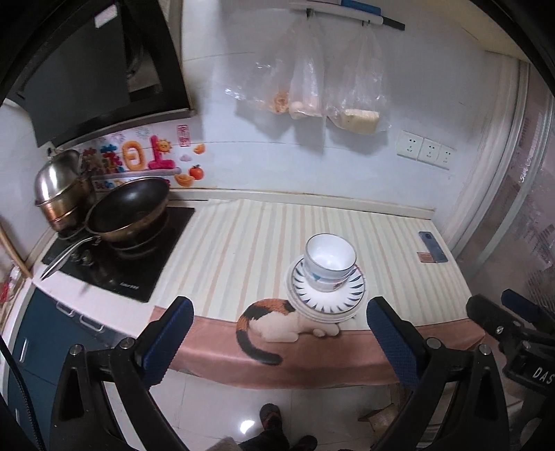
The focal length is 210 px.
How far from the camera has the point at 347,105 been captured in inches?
18.38

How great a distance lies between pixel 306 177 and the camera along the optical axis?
713 mm

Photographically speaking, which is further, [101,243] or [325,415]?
[325,415]

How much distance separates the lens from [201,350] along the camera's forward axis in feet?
1.271

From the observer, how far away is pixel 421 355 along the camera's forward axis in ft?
0.197

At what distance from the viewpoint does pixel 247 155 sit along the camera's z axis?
0.668 m

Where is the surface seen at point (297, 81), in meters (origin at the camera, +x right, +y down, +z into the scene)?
(0.046, -0.382, 0.425)

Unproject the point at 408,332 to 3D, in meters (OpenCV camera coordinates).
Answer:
(0.057, 0.043, 0.074)

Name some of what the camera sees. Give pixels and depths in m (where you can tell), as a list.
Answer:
- phone [433, 247]: 0.637 m
- dark wok [128, 208]: 0.602 m
- striped counter [243, 243]: 0.624 m
- stove [121, 257]: 0.538 m
- steel pot [59, 187]

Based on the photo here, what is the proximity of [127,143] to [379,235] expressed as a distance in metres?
1.004

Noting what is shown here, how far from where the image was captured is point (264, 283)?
0.525 meters

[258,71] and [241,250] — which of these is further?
[241,250]

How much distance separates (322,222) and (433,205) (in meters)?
0.524

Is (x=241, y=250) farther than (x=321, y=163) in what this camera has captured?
No

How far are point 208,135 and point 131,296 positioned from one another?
541 millimetres

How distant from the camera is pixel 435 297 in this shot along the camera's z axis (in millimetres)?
490

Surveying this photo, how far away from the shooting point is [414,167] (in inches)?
25.06

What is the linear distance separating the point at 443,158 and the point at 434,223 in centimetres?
31.2
